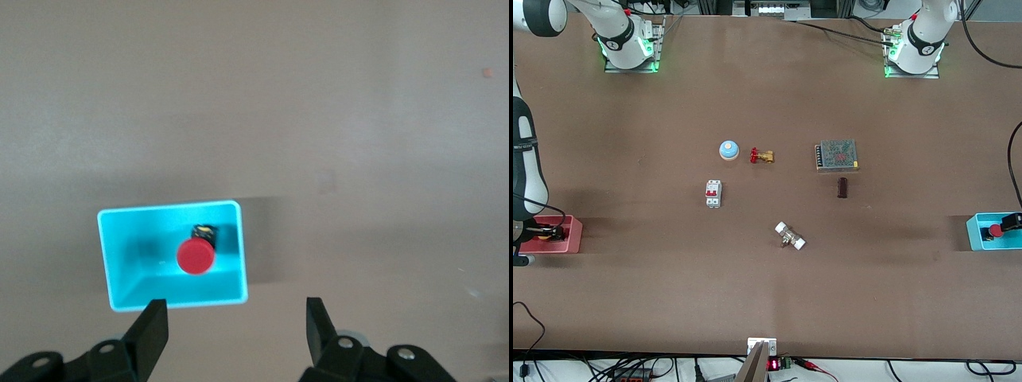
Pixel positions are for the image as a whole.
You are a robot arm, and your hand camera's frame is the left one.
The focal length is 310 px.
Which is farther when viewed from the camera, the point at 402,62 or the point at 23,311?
the point at 23,311

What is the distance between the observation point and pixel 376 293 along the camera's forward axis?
0.40m

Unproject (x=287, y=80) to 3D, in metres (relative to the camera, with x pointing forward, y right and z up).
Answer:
(0.360, 0.036, 0.133)

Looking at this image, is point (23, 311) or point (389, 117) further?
point (23, 311)

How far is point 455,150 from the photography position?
0.37 metres

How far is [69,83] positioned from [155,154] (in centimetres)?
12.6

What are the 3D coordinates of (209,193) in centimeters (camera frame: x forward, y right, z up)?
(37.6, -5.7, 0.2)

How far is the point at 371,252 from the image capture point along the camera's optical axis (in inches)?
15.33

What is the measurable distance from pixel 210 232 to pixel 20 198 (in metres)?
0.24

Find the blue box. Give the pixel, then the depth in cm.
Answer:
(120, 255), 33.9 cm

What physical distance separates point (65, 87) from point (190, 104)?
5.77 inches

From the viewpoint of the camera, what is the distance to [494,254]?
0.39 metres

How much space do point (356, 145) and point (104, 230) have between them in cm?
29.7

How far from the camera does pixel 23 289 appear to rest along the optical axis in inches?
15.24

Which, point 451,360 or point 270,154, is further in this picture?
point 451,360

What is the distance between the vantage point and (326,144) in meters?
0.37

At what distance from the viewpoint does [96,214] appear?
37.6cm

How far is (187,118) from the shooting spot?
14.31 inches
